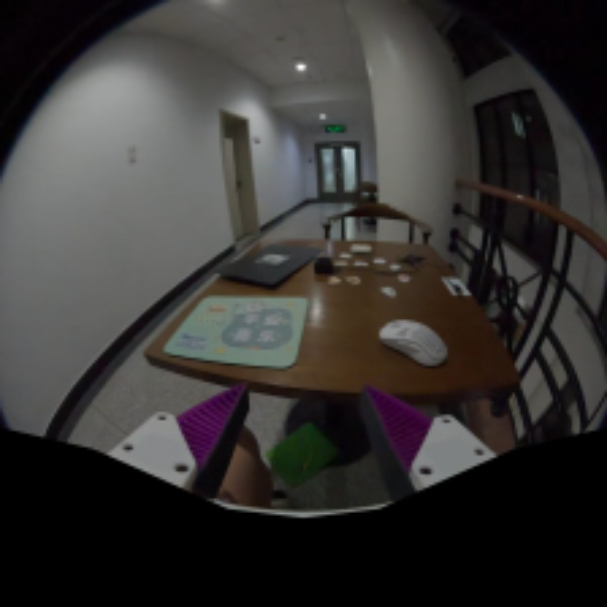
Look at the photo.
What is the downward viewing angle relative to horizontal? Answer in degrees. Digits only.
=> 31
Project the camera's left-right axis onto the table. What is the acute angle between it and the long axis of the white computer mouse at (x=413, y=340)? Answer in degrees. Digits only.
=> 45
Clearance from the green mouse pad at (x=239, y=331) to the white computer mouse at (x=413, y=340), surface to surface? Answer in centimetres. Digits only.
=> 14
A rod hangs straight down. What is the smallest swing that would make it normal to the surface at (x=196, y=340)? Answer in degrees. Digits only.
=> 1
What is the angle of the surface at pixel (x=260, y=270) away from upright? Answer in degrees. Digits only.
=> 88
